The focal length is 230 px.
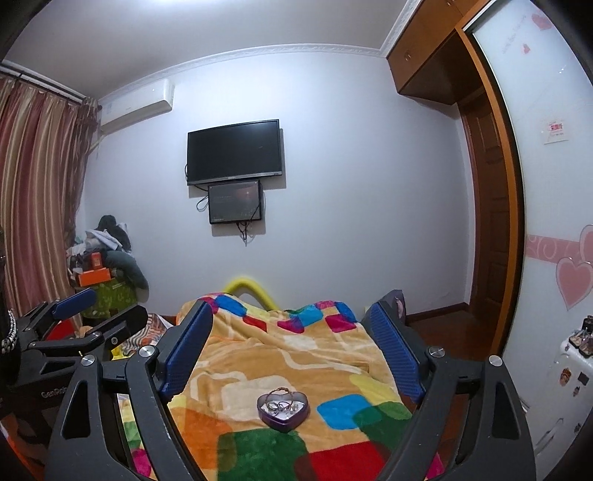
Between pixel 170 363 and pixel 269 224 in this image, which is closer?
pixel 170 363

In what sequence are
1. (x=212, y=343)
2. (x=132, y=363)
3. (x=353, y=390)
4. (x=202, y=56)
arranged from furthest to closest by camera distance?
1. (x=202, y=56)
2. (x=212, y=343)
3. (x=353, y=390)
4. (x=132, y=363)

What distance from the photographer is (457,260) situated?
171.7 centimetres

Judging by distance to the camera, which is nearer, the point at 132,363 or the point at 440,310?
the point at 132,363

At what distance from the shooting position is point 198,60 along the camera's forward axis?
4.923 feet

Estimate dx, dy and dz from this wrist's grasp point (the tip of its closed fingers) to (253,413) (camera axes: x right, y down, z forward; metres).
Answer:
(-0.073, 0.311, 0.243)

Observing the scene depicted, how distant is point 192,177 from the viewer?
5.159 ft

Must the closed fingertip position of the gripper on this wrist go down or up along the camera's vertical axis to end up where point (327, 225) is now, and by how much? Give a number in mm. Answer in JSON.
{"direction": "up", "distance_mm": 177}

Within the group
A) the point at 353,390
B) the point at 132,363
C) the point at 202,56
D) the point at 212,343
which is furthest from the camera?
the point at 202,56

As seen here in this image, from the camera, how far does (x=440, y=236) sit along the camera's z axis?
1.690 meters

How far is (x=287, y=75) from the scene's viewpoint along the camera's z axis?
5.077 ft

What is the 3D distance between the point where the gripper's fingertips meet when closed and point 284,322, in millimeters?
940

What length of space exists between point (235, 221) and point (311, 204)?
0.568m

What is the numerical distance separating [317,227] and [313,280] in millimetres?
406

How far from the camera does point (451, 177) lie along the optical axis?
1630 mm

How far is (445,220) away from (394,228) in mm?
550

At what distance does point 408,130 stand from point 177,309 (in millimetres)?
2530

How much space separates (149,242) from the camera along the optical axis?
5.577 ft

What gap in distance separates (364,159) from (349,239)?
2.114ft

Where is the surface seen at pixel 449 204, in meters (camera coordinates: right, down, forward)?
(1.434, -0.361, 1.657)

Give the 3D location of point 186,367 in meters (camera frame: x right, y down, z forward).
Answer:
(-0.051, 0.061, 0.094)

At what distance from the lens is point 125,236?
5.370ft

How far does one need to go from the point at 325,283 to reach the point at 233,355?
1.238 metres

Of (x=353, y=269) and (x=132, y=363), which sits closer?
(x=132, y=363)

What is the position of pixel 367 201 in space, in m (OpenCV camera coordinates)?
(0.601, -0.332, 1.660)

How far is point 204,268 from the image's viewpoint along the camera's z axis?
1722 millimetres

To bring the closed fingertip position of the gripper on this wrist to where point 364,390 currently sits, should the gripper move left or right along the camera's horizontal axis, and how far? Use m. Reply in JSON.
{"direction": "right", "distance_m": 0.169}
